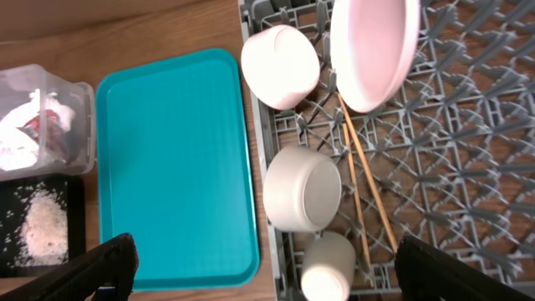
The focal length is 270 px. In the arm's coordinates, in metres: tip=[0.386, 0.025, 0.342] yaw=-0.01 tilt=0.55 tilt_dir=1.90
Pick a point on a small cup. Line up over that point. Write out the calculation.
Small cup: pixel (303, 182)
Going straight down, the gripper lands at: (305, 196)
Error right in the picture ≈ -0.001 m
Error up in the picture ≈ 0.017 m
Picture right, in the arm's axes = (cos(yaw), sin(yaw)) = (cos(-0.01), sin(-0.01)) = (1.000, -0.010)
Picture up, in the arm's axes = (-sin(yaw), cos(yaw)) = (0.010, 1.000)
Move = error right × picture right + error up × picture up = -0.001 × (1.000, -0.010) + 0.017 × (0.010, 1.000) = (-0.001, 0.017) m
New position = tip + move = (0.386, 0.025) + (-0.001, 0.017) = (0.385, 0.042) m
Distance to move = √((-0.001)² + 0.017²) = 0.017 m
Already lined up (within 0.02 m)? 0.017 < 0.02, so yes
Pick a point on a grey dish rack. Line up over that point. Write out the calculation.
Grey dish rack: pixel (446, 137)
Going straight down, the gripper lands at: (305, 196)
Error right in the picture ≈ 0.194 m
Error up in the picture ≈ 0.080 m
Picture right, in the arm's axes = (cos(yaw), sin(yaw)) = (cos(-0.01), sin(-0.01)) = (1.000, -0.010)
Picture up, in the arm's axes = (-sin(yaw), cos(yaw)) = (0.010, 1.000)
Move = error right × picture right + error up × picture up = 0.194 × (1.000, -0.010) + 0.080 × (0.010, 1.000) = (0.195, 0.078) m
New position = tip + move = (0.386, 0.025) + (0.195, 0.078) = (0.581, 0.103) m
Distance to move = √(0.195² + 0.078²) = 0.210 m
Already lined up (within 0.02 m)? 0.210 ≥ 0.02, so no
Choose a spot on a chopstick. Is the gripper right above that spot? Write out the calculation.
Chopstick: pixel (393, 241)
Going straight down, the gripper lands at: (305, 196)
Error right in the picture ≈ 0.116 m
Error up in the picture ≈ -0.066 m
Picture right, in the arm's axes = (cos(yaw), sin(yaw)) = (cos(-0.01), sin(-0.01)) = (1.000, -0.010)
Picture up, in the arm's axes = (-sin(yaw), cos(yaw)) = (0.010, 1.000)
Move = error right × picture right + error up × picture up = 0.116 × (1.000, -0.010) + (-0.066) × (0.010, 1.000) = (0.115, -0.067) m
New position = tip + move = (0.386, 0.025) + (0.115, -0.067) = (0.501, -0.042) m
Distance to move = √(0.115² + (-0.067)²) = 0.133 m
Lined up (within 0.02 m)? 0.133 ≥ 0.02, so no
